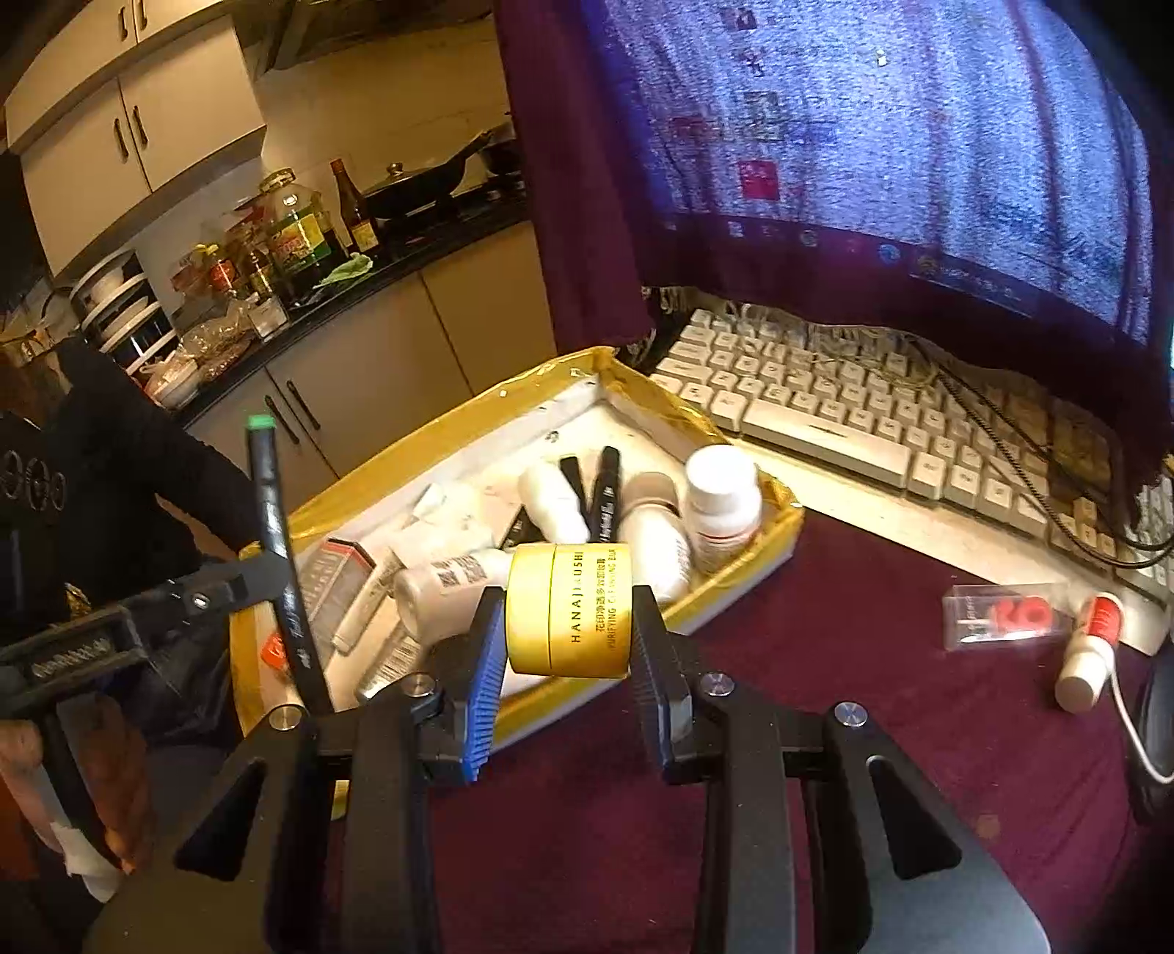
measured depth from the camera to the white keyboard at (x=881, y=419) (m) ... 0.217
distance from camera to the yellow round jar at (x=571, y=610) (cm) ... 10.8
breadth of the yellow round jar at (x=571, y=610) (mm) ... 32
